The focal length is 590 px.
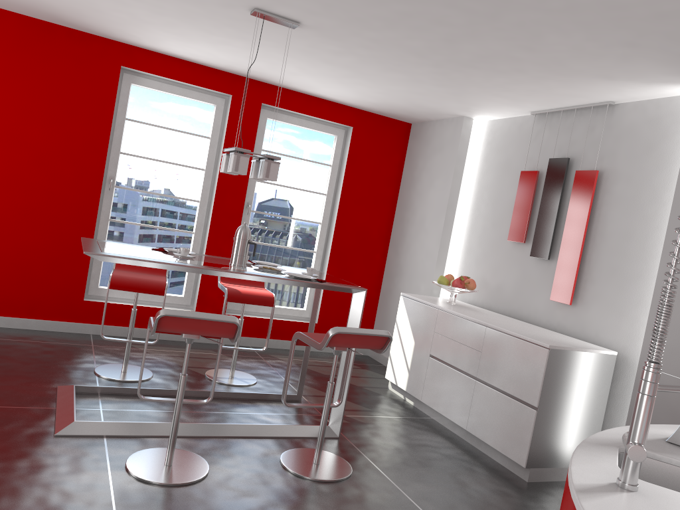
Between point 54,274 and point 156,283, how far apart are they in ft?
4.88

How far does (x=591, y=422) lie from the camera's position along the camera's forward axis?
3.87m

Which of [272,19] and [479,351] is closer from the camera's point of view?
[272,19]

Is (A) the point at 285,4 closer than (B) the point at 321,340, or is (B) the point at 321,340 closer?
(B) the point at 321,340

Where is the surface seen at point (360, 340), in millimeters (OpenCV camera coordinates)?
(109, 464, 3177)

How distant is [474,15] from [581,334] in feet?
7.88

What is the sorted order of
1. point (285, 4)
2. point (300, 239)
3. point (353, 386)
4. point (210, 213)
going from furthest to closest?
1. point (300, 239)
2. point (210, 213)
3. point (353, 386)
4. point (285, 4)

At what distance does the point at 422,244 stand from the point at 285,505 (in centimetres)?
352

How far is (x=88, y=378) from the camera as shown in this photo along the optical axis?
162 inches

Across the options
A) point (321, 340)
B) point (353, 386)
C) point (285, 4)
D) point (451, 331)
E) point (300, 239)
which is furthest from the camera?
point (300, 239)

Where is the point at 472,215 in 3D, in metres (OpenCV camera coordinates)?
(1.26, -0.38, 5.59)

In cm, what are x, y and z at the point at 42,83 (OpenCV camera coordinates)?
(-249, -144, 493)

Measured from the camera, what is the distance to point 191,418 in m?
3.74

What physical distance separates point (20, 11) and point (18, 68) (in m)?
0.45

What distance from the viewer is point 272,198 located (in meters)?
6.02

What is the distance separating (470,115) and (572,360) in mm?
2688

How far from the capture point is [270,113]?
5.88 metres

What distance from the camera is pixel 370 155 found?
6.27 m

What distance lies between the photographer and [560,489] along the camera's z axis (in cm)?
368

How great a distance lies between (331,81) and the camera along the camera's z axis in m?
5.17

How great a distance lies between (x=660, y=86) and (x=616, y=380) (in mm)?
1926

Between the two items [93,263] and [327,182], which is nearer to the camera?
[93,263]

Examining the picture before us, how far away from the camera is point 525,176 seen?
16.2ft
